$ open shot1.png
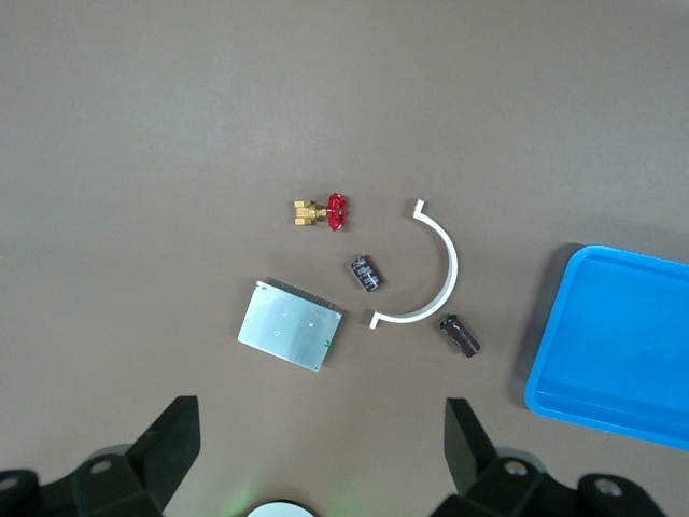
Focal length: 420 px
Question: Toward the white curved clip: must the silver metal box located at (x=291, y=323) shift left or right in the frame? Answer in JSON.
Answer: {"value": "right"}

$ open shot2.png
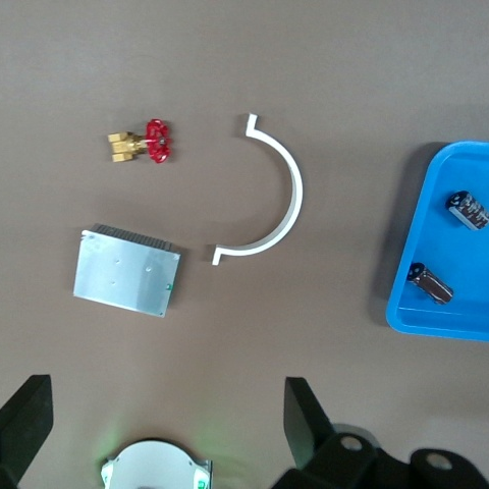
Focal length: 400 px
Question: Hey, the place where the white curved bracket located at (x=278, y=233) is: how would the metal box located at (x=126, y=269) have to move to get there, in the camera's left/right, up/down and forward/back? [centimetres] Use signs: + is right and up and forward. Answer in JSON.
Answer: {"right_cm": 19.9, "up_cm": 4.7, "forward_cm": -1.0}

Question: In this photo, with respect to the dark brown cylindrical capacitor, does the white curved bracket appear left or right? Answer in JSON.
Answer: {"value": "left"}

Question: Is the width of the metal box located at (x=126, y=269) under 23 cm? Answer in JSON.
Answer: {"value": true}

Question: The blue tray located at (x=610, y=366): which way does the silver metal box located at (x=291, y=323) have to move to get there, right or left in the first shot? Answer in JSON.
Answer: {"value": "right"}

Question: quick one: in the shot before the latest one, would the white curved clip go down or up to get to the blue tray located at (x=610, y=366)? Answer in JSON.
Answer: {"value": "down"}

